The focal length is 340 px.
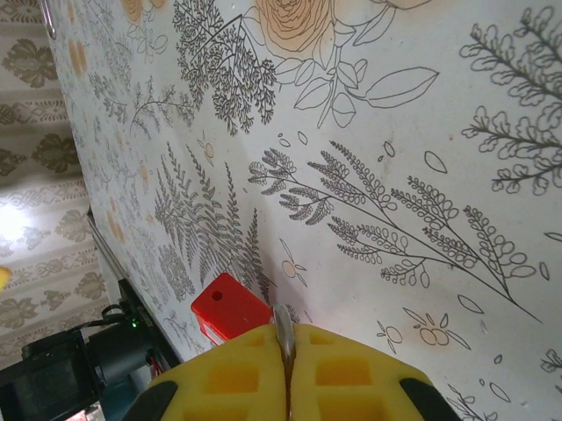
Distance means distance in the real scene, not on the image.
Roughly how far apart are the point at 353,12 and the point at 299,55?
0.077 feet

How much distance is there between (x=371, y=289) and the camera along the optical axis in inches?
4.40

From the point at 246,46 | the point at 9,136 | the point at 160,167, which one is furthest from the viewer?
the point at 9,136

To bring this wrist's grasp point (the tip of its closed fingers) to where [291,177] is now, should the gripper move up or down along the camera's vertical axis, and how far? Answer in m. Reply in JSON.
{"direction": "up", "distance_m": 0.048}

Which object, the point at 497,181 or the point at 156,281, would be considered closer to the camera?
the point at 497,181

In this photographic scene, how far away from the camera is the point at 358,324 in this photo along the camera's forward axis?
0.12m

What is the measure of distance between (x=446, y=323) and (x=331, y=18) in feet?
0.29

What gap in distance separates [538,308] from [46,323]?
82.0 cm

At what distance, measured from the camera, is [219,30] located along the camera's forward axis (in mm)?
138

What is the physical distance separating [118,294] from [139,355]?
0.22 m

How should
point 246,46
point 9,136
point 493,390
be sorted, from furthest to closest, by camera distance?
point 9,136
point 246,46
point 493,390

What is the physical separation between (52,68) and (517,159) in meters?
0.66

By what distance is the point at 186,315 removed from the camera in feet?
0.96

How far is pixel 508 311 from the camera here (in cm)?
7.9

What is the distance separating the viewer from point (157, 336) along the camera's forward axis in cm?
40.3

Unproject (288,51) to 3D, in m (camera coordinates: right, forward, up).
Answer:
(0.002, 0.111, 0.052)

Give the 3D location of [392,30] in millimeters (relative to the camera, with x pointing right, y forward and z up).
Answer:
(26, 82, 43)

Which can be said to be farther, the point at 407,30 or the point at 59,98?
the point at 59,98

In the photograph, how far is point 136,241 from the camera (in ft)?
1.21

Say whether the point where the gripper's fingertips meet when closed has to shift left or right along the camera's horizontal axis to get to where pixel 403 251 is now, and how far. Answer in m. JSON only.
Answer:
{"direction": "right", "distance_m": 0.033}

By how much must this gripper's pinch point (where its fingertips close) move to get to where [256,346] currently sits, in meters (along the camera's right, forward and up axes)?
(-0.007, -0.016, 0.005)

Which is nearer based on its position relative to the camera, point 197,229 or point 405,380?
point 405,380

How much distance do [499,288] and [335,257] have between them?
53 millimetres

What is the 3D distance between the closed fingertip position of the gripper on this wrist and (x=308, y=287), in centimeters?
4.7

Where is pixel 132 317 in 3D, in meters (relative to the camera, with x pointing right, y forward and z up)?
(-0.193, 0.434, -0.137)

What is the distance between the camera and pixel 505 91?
6.7 cm

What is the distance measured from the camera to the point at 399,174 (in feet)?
0.30
